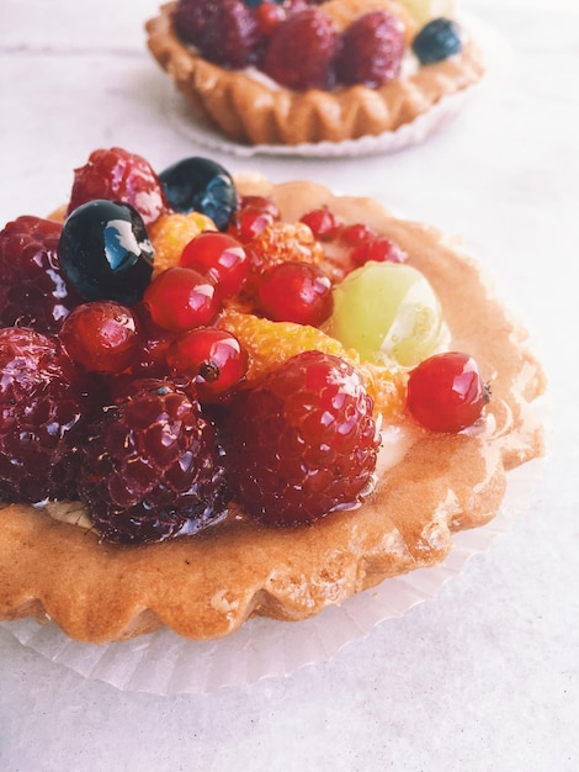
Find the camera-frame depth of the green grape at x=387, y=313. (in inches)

7.3 inches.

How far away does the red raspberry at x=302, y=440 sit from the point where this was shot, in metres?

0.161 metres.

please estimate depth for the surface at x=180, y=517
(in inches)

6.5 inches.

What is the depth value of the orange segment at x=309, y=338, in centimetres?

17.4 centimetres.

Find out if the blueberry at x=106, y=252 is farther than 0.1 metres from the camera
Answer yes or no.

Yes.

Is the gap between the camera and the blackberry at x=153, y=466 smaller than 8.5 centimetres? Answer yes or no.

No.

